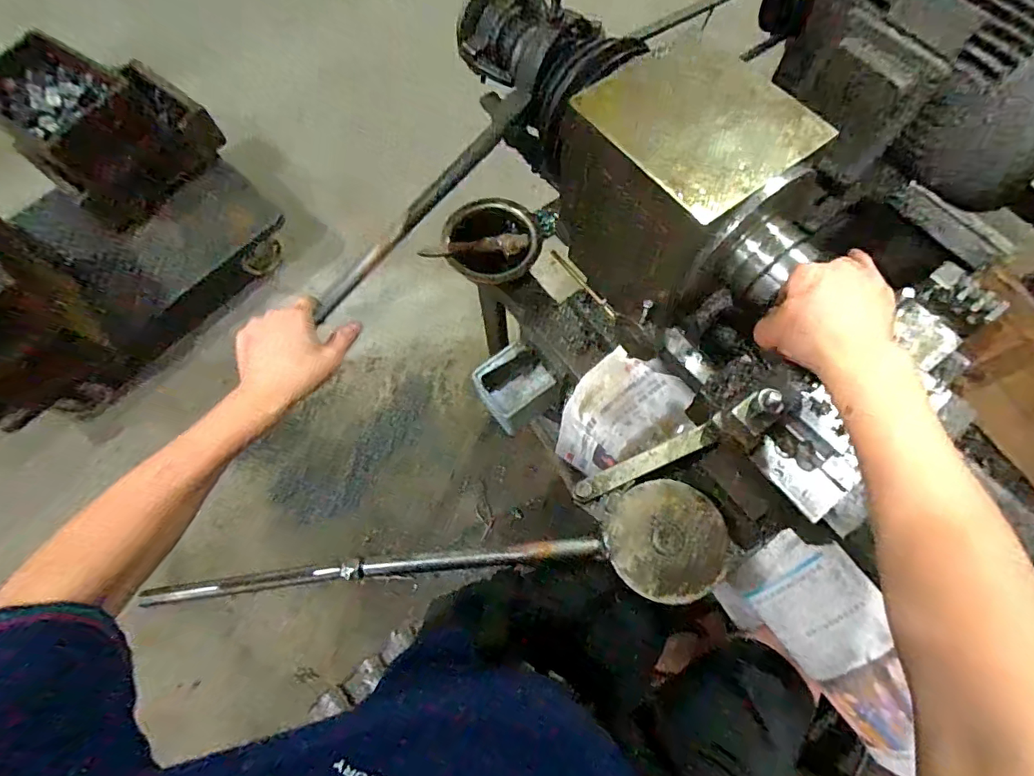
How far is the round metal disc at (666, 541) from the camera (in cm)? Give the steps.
Opposite edges: (602, 540), (731, 540)
True size: about 11.0 cm
Apparent size = 731 - 602 = 129 px
Focal length: about 510 px
Distance from the camera = focal length * true size / apparent size = 510 * 11.0 / 129 = 43.5 cm
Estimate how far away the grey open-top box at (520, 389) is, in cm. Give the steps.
Opposite edges: (491, 356), (538, 415)
True size: about 10.7 cm
Apparent size = sqrt((538 - 491)^2 + (415 - 356)^2) = 75 px
Distance from the camera = focal length * true size / apparent size = 510 * 10.7 / 75 = 72.8 cm
